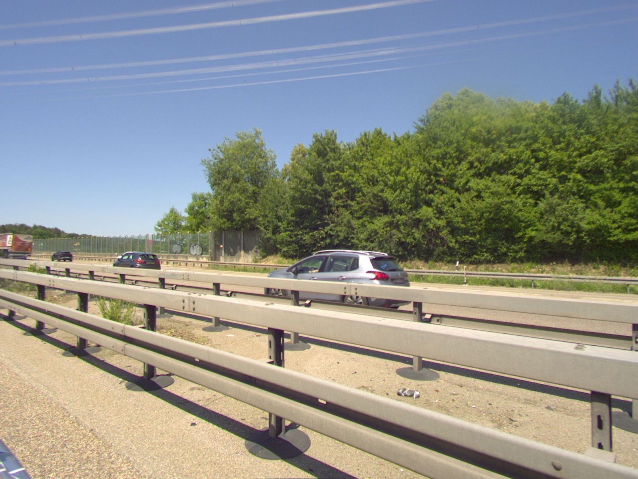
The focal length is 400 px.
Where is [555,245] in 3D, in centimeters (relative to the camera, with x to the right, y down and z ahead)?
(1441, 34, 2504)

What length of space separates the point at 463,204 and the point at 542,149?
6.26m

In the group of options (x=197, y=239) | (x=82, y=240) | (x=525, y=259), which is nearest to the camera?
(x=525, y=259)

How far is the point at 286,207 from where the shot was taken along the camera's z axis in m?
39.1

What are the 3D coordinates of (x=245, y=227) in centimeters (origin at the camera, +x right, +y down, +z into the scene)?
(-769, -121, 4119)

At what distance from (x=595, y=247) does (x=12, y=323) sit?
1111 inches

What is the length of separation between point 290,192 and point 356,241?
929 centimetres

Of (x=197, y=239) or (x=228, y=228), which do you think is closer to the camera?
(x=228, y=228)

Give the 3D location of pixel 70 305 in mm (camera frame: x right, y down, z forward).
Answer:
(-6593, 1697, 10254)

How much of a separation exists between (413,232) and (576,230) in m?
9.84

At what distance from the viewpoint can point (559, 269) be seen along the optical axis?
24.7 metres

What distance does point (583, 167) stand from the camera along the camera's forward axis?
25132 mm

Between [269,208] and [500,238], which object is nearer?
[500,238]

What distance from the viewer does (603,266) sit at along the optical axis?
24.1 metres

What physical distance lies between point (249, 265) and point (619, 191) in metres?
26.2

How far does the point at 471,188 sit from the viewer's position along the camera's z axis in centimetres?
2881

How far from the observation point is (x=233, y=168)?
4042cm

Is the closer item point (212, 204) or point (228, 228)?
point (228, 228)

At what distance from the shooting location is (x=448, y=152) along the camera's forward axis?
29.5 meters

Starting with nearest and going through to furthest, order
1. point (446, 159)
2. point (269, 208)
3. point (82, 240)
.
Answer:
1. point (446, 159)
2. point (269, 208)
3. point (82, 240)

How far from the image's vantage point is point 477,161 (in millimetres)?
29669

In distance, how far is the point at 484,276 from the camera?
24.5ft

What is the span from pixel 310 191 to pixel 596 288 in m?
19.8
